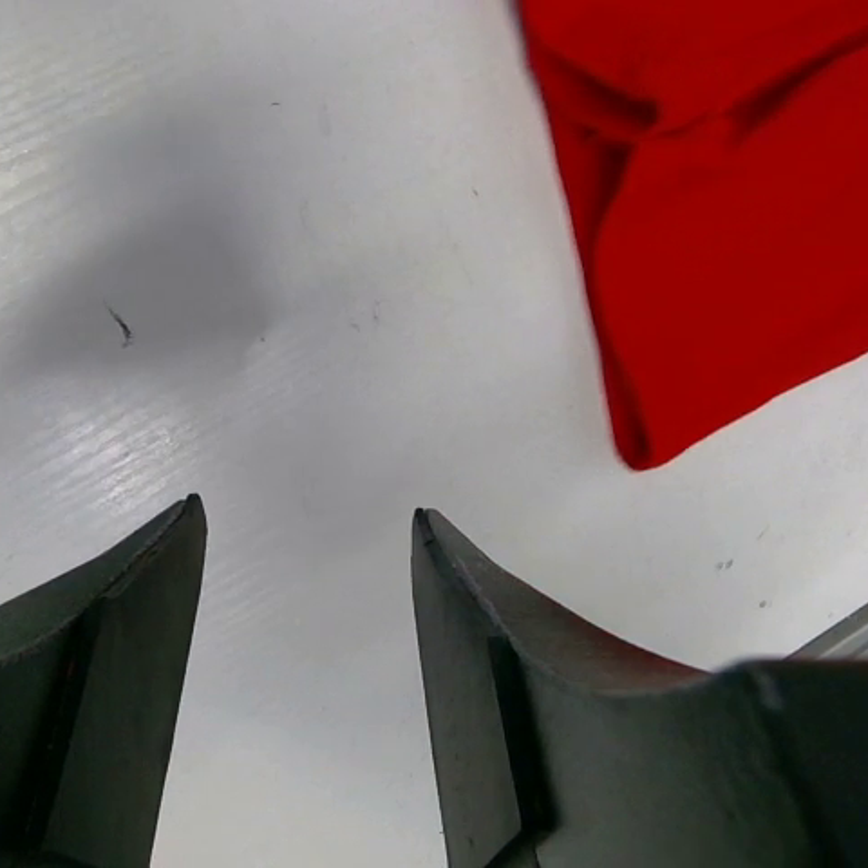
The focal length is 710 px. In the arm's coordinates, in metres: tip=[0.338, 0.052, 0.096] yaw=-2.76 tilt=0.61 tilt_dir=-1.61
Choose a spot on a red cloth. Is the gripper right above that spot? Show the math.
Red cloth: at (733, 134)
Going straight down, the gripper lands at: (244, 407)
Gap right in the image ≈ 0.167 m
Gap up in the image ≈ 0.087 m
Image right, in the arm's axes = (cos(yaw), sin(yaw)) = (cos(-2.76), sin(-2.76)) = (-0.928, -0.372)
Image up, in the arm's axes = (-sin(yaw), cos(yaw)) = (0.372, -0.928)
Move = gap right × image right + gap up × image up = 0.167 × (-0.928, -0.372) + 0.087 × (0.372, -0.928) = (-0.123, -0.143) m
Goal = tip + move = (0.338, 0.052) + (-0.123, -0.143) = (0.215, -0.091) m
Length of the move = √((-0.123)² + (-0.143)²) = 0.189 m
Lined up (within 0.02 m)? 0.189 ≥ 0.02, so no
